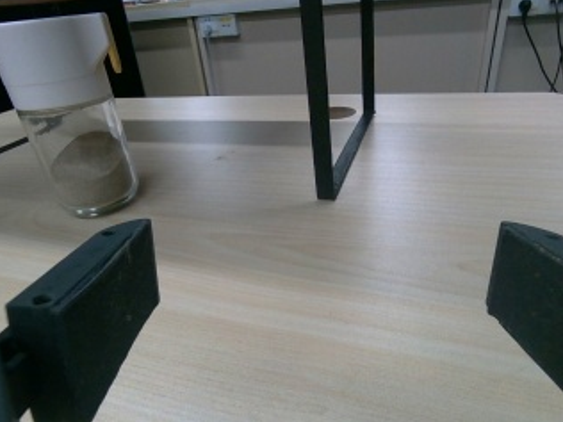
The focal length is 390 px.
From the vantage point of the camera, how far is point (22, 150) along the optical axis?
529mm

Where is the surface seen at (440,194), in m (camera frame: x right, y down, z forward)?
(0.136, -0.014, 0.328)

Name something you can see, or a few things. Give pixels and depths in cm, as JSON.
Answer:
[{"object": "white cap", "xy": [48, 63], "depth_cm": 28.0}]

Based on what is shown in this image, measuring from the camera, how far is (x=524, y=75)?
1353 millimetres

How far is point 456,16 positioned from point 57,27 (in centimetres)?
139.5

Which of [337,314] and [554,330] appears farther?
[337,314]

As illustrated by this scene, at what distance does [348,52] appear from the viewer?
149.6cm

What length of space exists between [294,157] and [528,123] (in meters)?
0.285

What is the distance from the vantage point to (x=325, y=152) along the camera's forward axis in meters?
0.317

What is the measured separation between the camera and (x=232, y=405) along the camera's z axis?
17.9cm

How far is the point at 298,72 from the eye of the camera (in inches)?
63.25

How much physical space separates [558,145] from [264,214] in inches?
12.54

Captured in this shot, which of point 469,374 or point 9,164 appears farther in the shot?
point 9,164

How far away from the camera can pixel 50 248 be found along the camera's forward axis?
0.311 meters

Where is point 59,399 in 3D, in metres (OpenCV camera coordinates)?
(-0.036, 0.030, 0.062)

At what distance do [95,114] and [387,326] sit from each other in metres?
0.273

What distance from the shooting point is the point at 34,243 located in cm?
32.0
